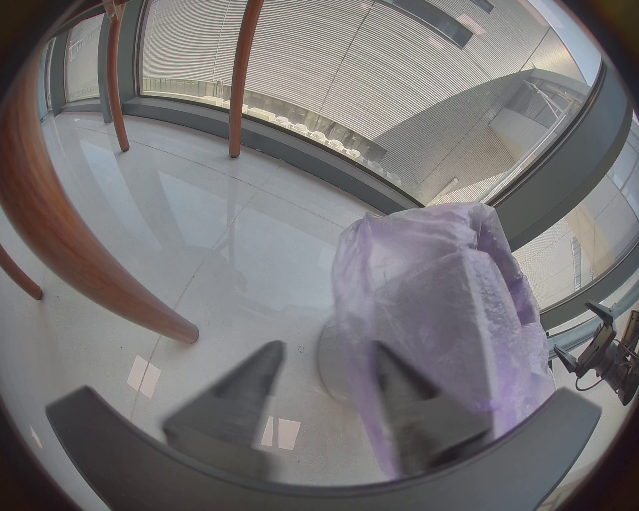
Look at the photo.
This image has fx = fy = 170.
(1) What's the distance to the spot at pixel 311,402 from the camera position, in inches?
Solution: about 7.8 in
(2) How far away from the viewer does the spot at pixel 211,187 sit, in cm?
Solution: about 31.4 cm
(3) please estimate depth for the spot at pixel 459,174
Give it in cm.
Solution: about 39.9 cm
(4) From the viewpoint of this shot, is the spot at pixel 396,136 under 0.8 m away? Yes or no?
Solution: yes
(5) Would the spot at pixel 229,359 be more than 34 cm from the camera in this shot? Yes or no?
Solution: no
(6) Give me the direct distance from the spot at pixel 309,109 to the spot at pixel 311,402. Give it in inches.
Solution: about 25.1 in
